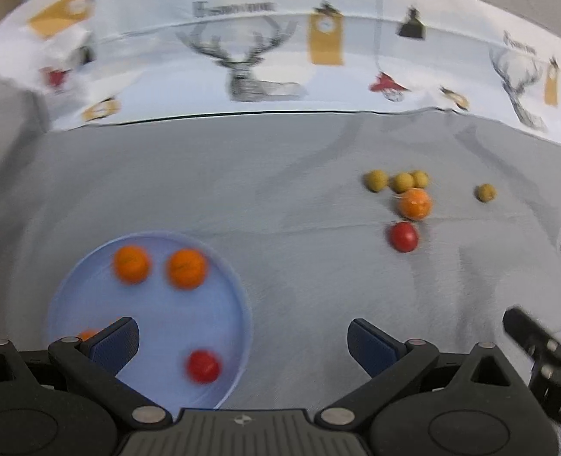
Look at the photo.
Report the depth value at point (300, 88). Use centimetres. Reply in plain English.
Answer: The estimated depth of point (300, 88) from the camera is 48.2 cm.
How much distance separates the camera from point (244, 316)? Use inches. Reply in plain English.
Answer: Point (244, 316) lies at roughly 10.6 in from the camera.
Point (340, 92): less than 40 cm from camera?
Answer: no
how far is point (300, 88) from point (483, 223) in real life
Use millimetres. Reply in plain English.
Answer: The direct distance between point (483, 223) and point (300, 88) works out to 338 mm.
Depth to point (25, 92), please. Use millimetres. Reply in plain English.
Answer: From where the picture was taken, point (25, 92) is about 293 mm away.
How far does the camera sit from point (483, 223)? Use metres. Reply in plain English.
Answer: Point (483, 223) lies at roughly 0.370 m from the camera.
